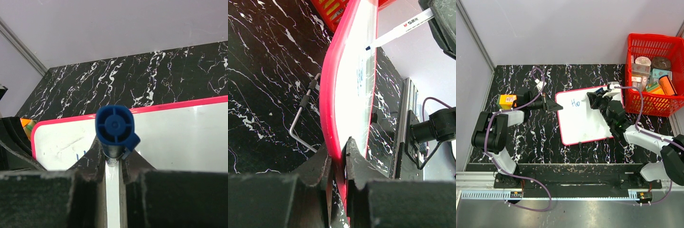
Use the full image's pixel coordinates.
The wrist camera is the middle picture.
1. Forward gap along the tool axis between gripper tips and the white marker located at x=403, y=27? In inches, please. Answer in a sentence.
The forward offset of the white marker located at x=403, y=27 from the gripper's fingertips along the tool axis is 4.2 inches.
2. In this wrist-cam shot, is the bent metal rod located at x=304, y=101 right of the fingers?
No.
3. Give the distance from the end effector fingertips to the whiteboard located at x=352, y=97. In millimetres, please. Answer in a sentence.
The gap from the gripper tips to the whiteboard located at x=352, y=97 is around 37 millimetres.
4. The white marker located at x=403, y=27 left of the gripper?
No.
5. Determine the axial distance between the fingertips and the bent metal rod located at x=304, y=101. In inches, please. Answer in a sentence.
In the pointing direction, the distance still to close between the jaws and the bent metal rod located at x=304, y=101 is 5.9 inches.
